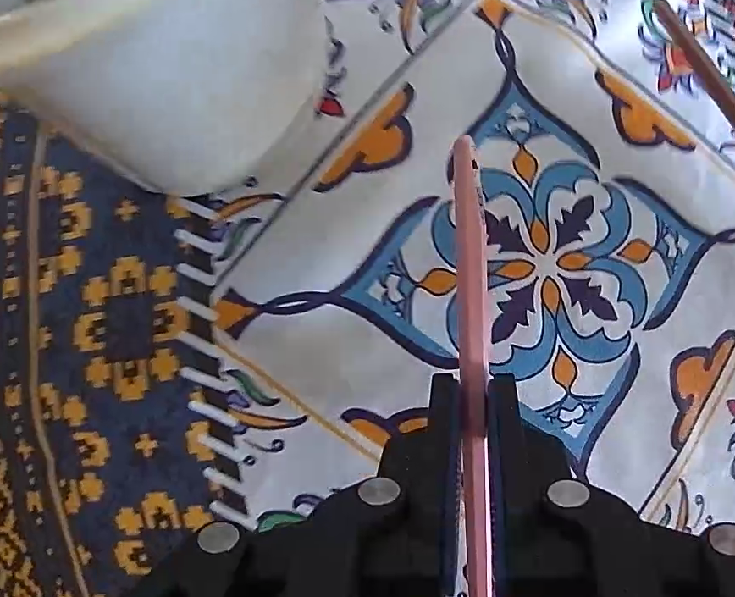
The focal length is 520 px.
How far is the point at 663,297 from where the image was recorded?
144 millimetres

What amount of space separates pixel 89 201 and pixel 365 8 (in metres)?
0.113

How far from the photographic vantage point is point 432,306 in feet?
0.481

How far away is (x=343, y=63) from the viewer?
156 mm

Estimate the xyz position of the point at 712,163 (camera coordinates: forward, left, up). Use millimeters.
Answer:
(148, -119, 47)

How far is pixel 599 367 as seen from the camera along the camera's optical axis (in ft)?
0.468

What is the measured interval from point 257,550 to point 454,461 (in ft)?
0.128

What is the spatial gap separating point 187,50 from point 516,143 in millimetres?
105

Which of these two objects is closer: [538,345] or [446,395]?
[446,395]

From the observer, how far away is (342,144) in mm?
153

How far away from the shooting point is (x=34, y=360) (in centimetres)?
14.9

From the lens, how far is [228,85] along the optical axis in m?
0.105

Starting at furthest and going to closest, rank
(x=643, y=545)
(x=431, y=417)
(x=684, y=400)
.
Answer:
(x=684, y=400) → (x=431, y=417) → (x=643, y=545)

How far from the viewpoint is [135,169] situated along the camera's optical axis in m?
0.127

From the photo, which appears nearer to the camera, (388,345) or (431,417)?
(431,417)

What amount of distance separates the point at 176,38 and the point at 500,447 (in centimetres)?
9.2

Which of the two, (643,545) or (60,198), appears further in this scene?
(60,198)

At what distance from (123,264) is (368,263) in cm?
7.8

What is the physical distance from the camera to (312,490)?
0.142 m

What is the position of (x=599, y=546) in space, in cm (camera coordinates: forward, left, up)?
(6.3, -3.1, -3.7)

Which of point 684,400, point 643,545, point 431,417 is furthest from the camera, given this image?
point 684,400

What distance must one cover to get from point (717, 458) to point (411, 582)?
5.00 inches

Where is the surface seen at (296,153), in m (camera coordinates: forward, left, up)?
(0.153, 0.022, 0.043)
